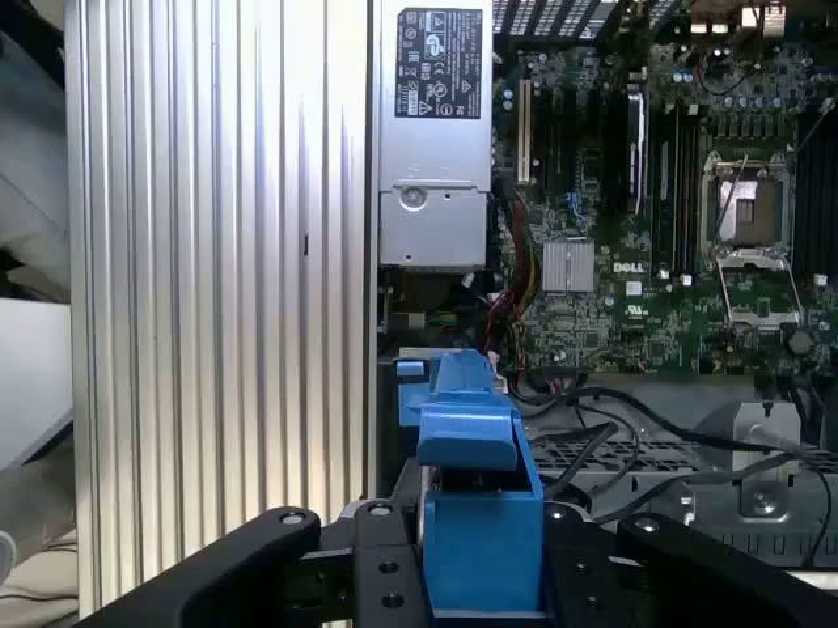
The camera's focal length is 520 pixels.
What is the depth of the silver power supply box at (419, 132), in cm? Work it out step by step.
Actual size ≈ 6.5 cm
Endpoints: (380, 132), (490, 134)
Size in pixels = √((490 - 380)² + (134 - 132)²) = 110 px
Distance from the camera = focal length · actual size / size in pixels = 520 · 6.5 / 110 = 30.7 cm
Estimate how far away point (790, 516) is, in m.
0.376
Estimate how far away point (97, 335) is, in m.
0.480
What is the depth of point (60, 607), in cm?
58.8
